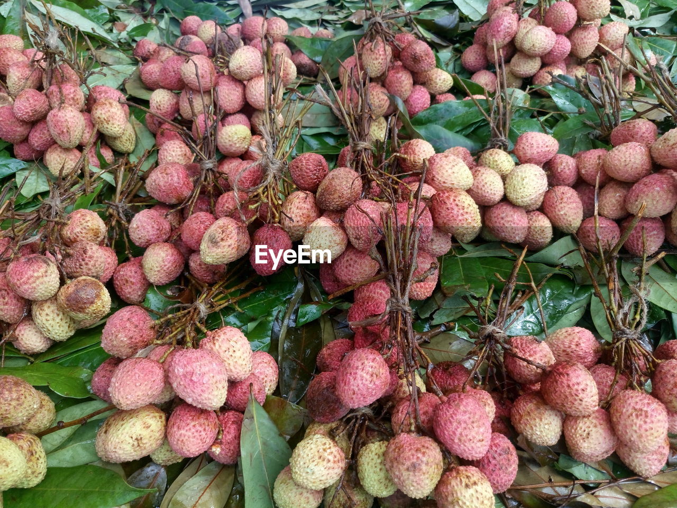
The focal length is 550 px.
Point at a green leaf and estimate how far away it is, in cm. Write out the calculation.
Location: (552, 307)
Endpoints: (508, 333), (588, 286)
Size in the image = sqrt((588 - 508)**2 + (333 - 286)**2) = 93 px
Actual size ~ 5.5 cm
Depth = focal length * actual size / size in the image = 550 * 5.5 / 93 = 32.5 cm
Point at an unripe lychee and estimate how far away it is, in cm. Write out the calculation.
Location: (130, 434)
Endpoints: (96, 451), (165, 418)
Size in the image = sqrt((165 - 96)**2 + (451 - 418)**2) = 76 px
Actual size ~ 3.5 cm
Depth = focal length * actual size / size in the image = 550 * 3.5 / 76 = 25.3 cm
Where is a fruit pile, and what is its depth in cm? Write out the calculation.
Location: (176, 391)
Endpoints: (94, 392), (274, 389)
Size in the image = sqrt((274 - 94)**2 + (392 - 389)**2) = 180 px
Actual size ~ 8.4 cm
Depth = focal length * actual size / size in the image = 550 * 8.4 / 180 = 25.7 cm
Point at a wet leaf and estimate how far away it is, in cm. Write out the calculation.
Location: (284, 415)
Endpoints: (266, 397), (299, 429)
Size in the image = sqrt((299 - 266)**2 + (429 - 397)**2) = 46 px
Actual size ~ 2.3 cm
Depth = focal length * actual size / size in the image = 550 * 2.3 / 46 = 27.5 cm
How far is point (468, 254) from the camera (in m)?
0.336
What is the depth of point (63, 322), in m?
0.305
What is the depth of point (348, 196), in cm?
28.8
